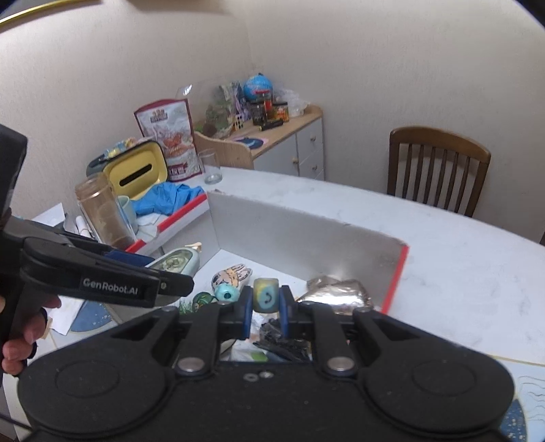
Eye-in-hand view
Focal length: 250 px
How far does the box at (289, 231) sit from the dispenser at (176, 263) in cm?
Approximately 14.4 centimeters
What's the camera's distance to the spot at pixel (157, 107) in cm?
Approximately 56.2 centimeters
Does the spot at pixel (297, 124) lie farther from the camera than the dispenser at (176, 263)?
Yes
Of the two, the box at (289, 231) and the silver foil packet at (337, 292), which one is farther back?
The box
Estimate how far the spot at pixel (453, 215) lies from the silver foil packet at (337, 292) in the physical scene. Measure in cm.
Approximately 35.4 centimeters
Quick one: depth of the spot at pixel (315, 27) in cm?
Approximately 80.9 centimeters
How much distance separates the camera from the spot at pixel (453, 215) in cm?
Approximately 41.1 centimeters
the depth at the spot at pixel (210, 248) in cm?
Approximately 39.8 centimeters
